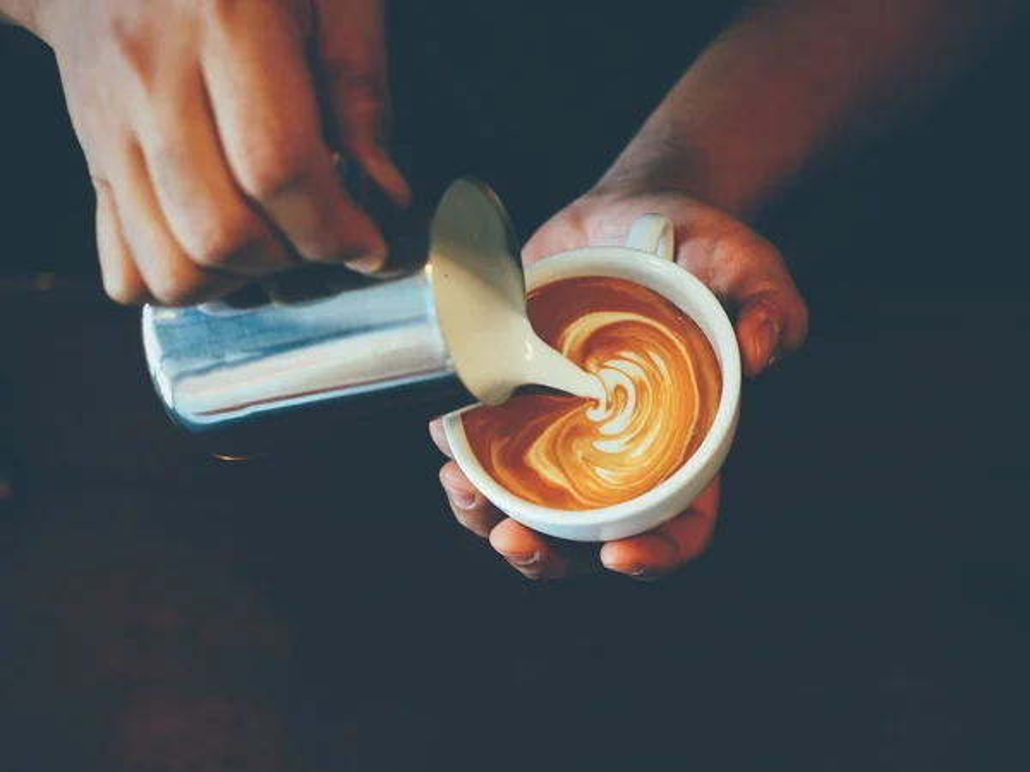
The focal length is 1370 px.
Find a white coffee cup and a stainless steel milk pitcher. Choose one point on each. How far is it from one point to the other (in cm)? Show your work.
White coffee cup: pixel (714, 445), depth ≈ 44.4 cm
Stainless steel milk pitcher: pixel (335, 337), depth ≈ 38.9 cm
Difference across the image ≈ 12.1 cm
Depth difference = 44.4 - 38.9 = 5.5 cm
Total distance = √(difference across the image² + depth difference²) = √(12.1² + 5.5²) = 13.3 cm
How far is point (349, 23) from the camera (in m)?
0.398
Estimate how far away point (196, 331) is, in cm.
40.5
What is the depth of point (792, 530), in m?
0.641
